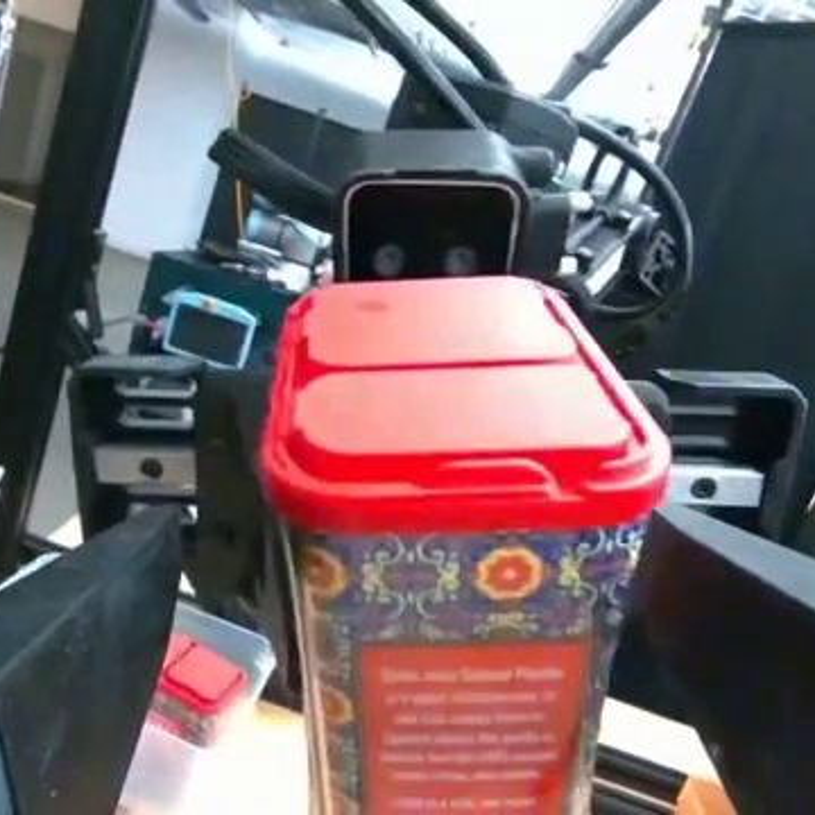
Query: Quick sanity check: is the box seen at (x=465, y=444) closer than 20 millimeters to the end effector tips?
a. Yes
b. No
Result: b
